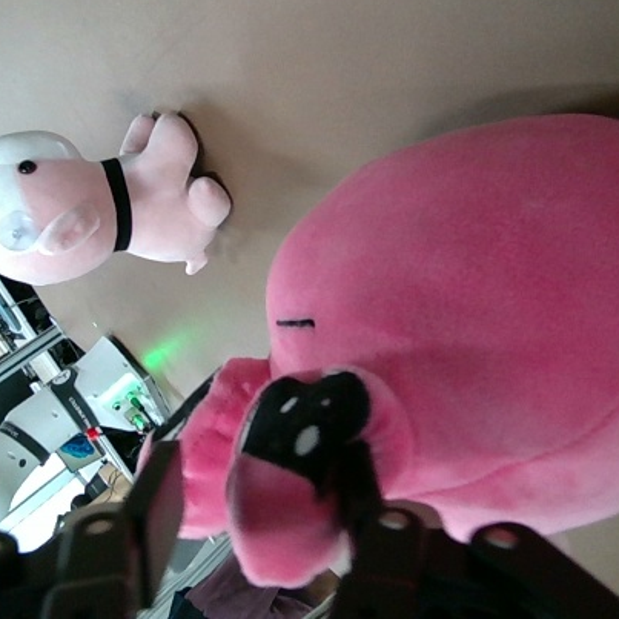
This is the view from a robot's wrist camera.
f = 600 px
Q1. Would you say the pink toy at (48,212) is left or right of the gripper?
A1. Left

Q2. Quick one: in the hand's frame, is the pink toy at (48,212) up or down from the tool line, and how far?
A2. 59mm up

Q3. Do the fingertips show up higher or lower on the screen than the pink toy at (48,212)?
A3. Lower

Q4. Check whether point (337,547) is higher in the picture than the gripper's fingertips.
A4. No

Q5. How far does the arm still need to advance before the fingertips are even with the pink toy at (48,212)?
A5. Roughly 241mm

